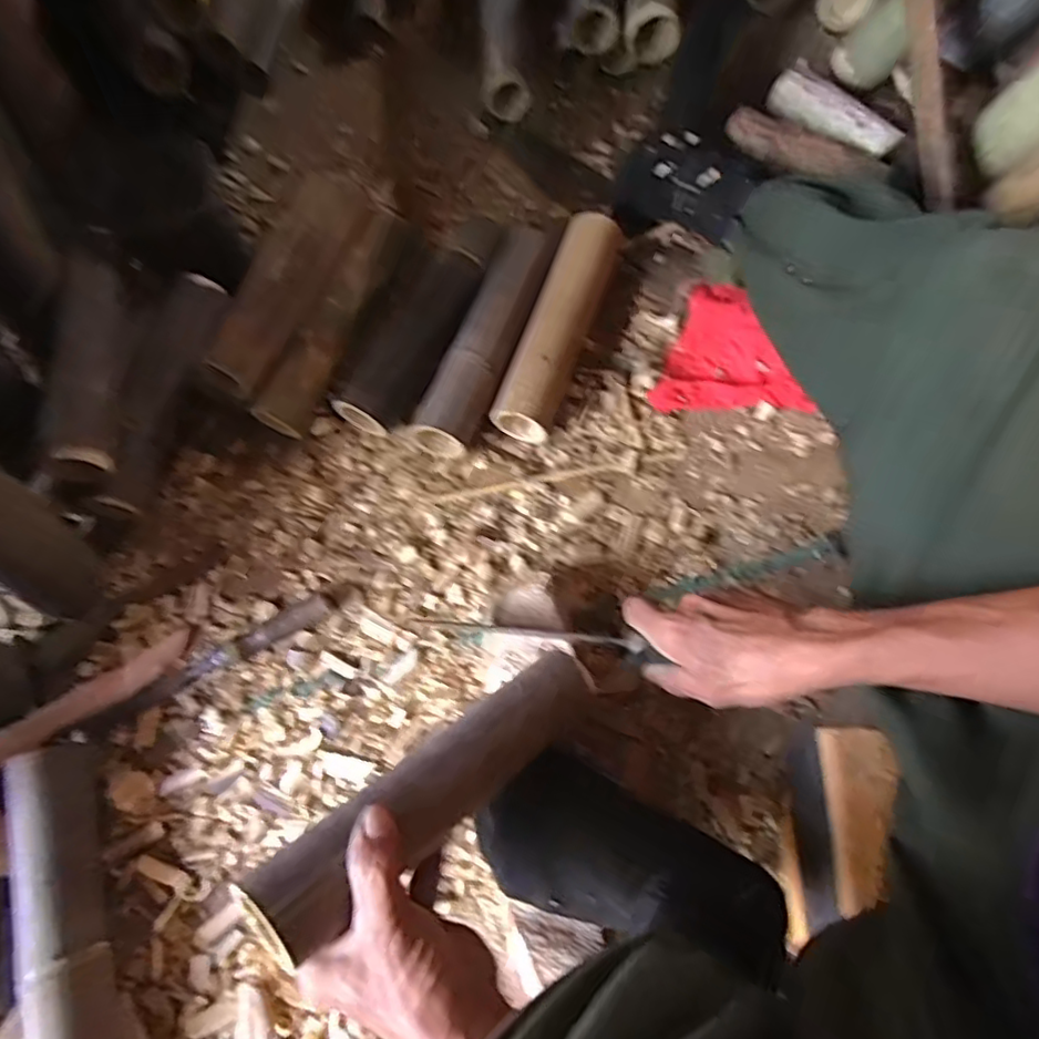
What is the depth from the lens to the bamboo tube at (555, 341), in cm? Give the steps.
Edge pixels: (605, 215), (513, 438)
Real size across the view ≈ 25.2 cm
Apparent size = sqrt((605 - 513)^2 + (438 - 215)^2) = 241 px
Focal length ≈ 670 px
Depth = focal length * real size / apparent size = 670 * 25.2 / 241 = 70.1 cm
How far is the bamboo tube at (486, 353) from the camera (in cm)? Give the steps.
Edge pixels: (557, 223), (439, 456)
Real size across the view ≈ 27.2 cm
Apparent size = sqrt((557 - 439)^2 + (456 - 223)^2) = 261 px
Depth = focal length * real size / apparent size = 670 * 27.2 / 261 = 69.8 cm
